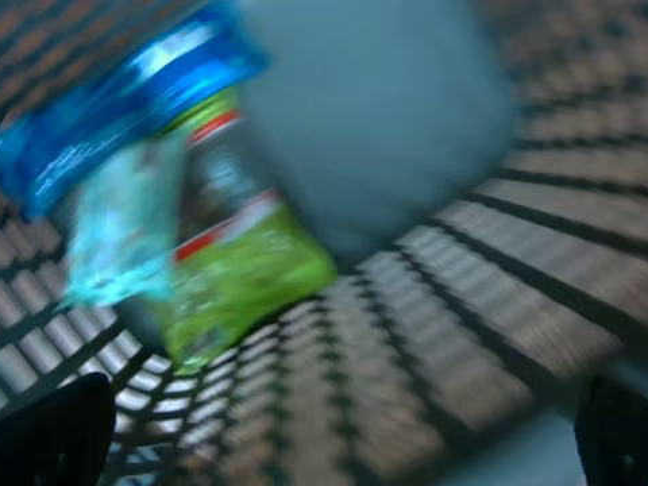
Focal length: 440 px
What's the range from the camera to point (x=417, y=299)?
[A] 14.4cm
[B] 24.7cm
B
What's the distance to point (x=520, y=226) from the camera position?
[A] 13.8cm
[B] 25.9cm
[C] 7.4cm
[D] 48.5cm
B
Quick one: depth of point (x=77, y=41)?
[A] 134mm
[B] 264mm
B
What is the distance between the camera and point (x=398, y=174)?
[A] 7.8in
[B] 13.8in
B
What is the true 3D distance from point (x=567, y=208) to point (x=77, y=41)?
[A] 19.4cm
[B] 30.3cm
B
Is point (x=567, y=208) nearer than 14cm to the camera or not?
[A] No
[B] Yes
A
